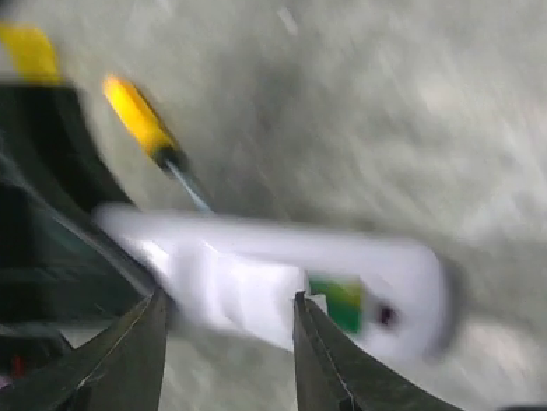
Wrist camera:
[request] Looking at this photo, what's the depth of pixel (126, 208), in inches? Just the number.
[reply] 9.2
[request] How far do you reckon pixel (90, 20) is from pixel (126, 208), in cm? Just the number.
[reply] 26.2
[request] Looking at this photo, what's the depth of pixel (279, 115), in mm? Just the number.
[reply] 269
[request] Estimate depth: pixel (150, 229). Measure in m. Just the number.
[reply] 0.216
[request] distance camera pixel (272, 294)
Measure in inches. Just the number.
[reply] 7.4
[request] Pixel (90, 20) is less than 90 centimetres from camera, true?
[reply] Yep.
